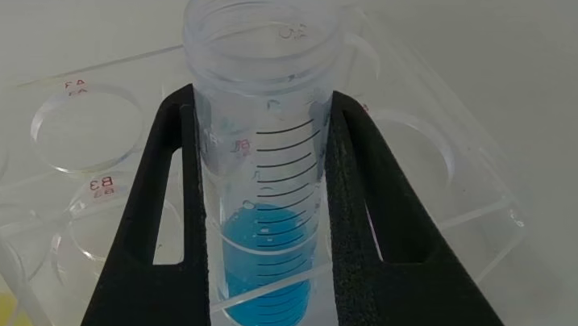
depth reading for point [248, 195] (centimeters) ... 12.1
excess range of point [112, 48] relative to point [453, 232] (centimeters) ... 3.4
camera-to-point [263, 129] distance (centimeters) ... 10.9
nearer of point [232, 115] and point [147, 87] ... point [232, 115]
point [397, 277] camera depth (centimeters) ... 8.0
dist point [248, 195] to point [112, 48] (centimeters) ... 16.3
